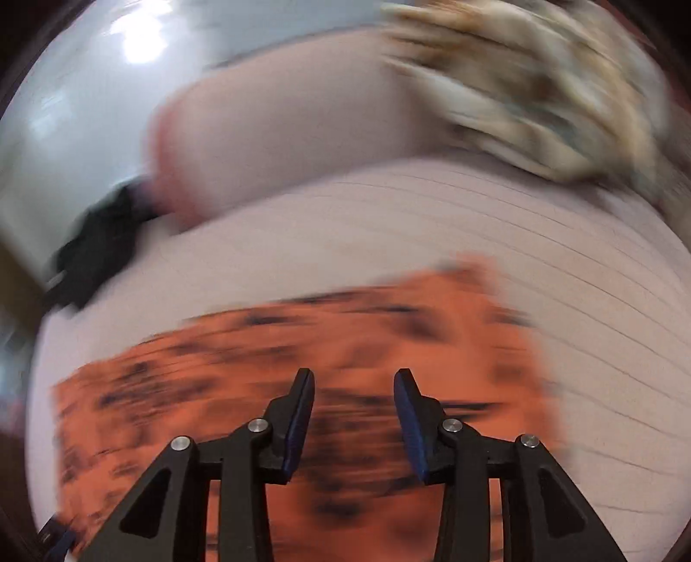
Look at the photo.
What's nearer the camera in this picture, the spot at pixel (560, 213) or the spot at pixel (413, 157)? Tell me briefly.
That's the spot at pixel (560, 213).
Do you think the spot at pixel (270, 140) or the spot at pixel (388, 291) is closer to the camera? Tell me briefly.
It's the spot at pixel (388, 291).
Report the depth value at the spot at pixel (322, 314). Roughly is fine. Tell me briefly.
Depth: 0.19 m.
Judging from the image, how far is the spot at pixel (560, 213) from the spot at pixel (270, 140)? Roughly is fine. Tell me briefly.
It comes to 0.35 m.
Tell me how far into the scene the spot at pixel (122, 320) sits, measured from the camera. Roughly is fine. Tell me briefly.
It's 0.26 m away.
